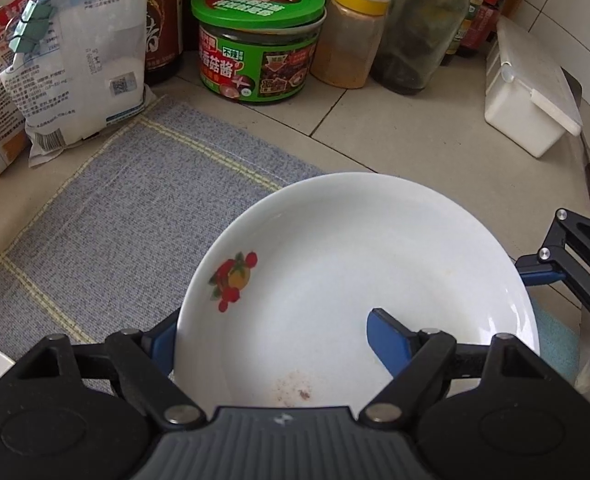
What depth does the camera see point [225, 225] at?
20.2 cm
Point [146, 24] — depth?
18.7 cm
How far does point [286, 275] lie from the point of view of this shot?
15.7 cm
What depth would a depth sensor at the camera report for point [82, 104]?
18.6 cm
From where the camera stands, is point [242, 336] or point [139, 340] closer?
Point [139, 340]
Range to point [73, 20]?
14.5 cm
